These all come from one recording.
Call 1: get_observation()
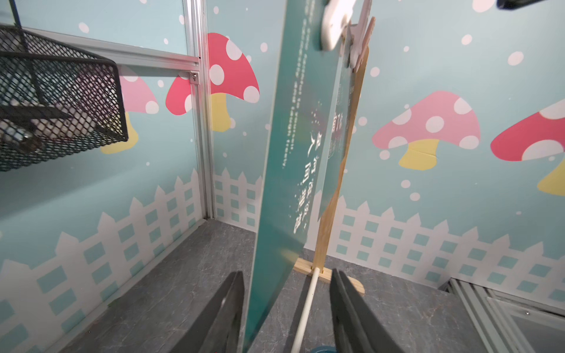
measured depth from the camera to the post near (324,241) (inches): 17
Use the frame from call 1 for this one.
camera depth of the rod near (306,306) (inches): 16
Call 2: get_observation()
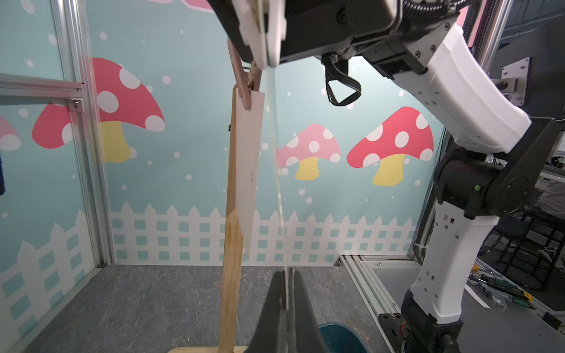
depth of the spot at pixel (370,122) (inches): 23
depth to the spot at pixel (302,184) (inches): 24
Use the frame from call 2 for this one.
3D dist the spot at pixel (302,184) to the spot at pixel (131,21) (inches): 22
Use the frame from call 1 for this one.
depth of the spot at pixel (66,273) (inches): 14
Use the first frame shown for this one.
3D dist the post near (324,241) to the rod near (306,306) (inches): 5
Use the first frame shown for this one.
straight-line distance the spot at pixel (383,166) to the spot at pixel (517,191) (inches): 10
